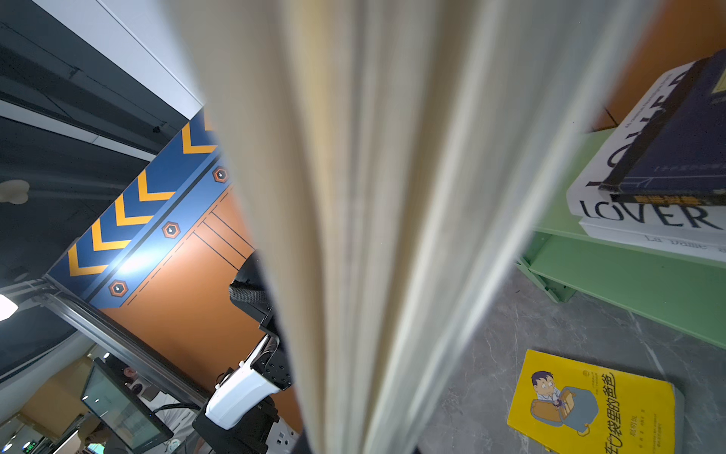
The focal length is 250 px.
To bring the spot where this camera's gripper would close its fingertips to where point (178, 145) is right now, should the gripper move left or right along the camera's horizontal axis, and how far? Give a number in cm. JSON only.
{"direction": "left", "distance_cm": 48.2}

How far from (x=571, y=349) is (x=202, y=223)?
91.4cm

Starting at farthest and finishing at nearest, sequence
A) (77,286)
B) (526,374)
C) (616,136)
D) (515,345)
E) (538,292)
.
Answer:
(77,286) > (538,292) > (515,345) > (526,374) > (616,136)

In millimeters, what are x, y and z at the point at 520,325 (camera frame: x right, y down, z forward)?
(400, 236, 611)

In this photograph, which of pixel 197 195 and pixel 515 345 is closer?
pixel 515 345

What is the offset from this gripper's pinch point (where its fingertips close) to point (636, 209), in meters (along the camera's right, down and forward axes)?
(0.259, -0.060, 0.138)

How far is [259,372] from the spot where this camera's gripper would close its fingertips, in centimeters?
29.6

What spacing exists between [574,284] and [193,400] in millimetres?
918

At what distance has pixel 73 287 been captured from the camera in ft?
2.20

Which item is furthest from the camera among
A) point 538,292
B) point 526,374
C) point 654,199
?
point 538,292

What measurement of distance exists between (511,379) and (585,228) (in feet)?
1.32

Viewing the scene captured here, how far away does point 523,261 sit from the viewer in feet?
1.77

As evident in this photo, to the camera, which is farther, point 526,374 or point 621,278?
point 526,374

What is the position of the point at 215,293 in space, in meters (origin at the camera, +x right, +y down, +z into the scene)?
(-0.401, 0.199, 0.738)

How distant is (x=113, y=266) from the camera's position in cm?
68.5

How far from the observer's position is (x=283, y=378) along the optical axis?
320 millimetres

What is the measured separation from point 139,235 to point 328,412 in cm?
85.2

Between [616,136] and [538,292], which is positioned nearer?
[616,136]

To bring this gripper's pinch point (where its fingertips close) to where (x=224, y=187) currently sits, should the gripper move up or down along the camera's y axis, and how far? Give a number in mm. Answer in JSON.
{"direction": "up", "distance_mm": 137}

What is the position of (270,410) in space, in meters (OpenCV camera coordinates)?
(-0.155, 0.330, 0.472)

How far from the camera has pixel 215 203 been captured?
727 millimetres

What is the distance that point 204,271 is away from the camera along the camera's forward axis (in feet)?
2.39

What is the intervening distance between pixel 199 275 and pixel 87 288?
0.28 meters

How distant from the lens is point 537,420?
452 millimetres

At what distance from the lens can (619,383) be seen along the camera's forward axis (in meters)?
0.40

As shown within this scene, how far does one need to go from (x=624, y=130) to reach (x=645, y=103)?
0.117 feet

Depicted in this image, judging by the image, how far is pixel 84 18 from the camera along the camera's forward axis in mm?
1339
